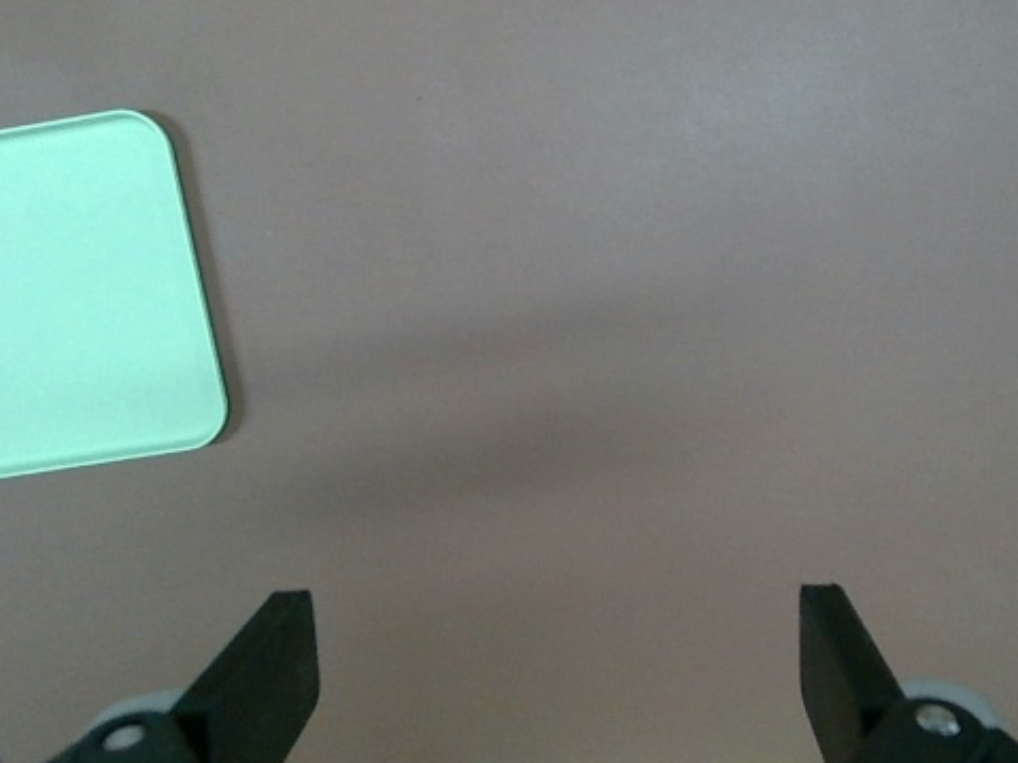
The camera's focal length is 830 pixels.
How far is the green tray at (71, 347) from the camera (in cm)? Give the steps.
Real size ≈ 26.7 cm
Opposite edges: (28, 126), (80, 464)
Size in pixels = √((80 - 28)² + (464 - 126)²) = 342 px
Depth = focal length × real size / size in pixels = 830 × 26.7 / 342 = 64.8 cm
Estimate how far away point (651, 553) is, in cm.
65.1
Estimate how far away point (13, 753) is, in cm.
69.1
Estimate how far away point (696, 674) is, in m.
0.662
